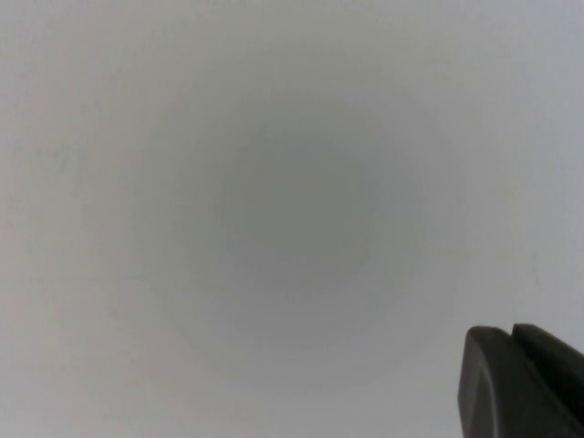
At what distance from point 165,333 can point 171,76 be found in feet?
0.62

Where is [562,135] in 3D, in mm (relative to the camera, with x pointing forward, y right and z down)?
(438, 210, -70)

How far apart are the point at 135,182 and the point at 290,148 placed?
0.12 metres

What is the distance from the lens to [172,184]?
40.7 cm

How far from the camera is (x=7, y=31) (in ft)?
1.27

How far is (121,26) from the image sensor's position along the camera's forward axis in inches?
15.66

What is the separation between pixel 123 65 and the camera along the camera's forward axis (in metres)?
0.40

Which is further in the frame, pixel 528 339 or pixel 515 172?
pixel 515 172

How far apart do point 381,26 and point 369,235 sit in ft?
0.52

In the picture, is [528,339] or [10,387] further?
[10,387]

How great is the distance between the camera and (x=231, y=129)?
409mm

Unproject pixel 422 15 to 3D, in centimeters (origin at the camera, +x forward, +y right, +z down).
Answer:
(42.3, 9.7, -15.8)

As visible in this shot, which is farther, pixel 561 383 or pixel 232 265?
pixel 232 265

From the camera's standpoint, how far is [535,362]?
0.10 metres

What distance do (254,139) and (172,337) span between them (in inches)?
6.22

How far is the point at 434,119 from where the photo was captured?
16.71 inches

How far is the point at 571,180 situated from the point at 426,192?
0.12 m

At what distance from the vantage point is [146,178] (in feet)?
1.33

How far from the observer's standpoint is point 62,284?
40.1cm

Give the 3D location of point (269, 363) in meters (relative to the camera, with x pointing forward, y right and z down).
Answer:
(0.416, -0.018, 0.104)

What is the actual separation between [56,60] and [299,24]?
0.17 metres
